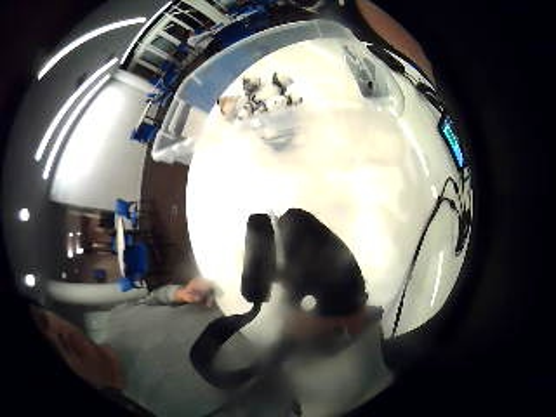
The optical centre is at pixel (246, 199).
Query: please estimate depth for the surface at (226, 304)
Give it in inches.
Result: about 12.3 in
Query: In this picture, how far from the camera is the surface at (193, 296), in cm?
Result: about 30.0 cm
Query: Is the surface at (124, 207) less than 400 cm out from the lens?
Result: yep
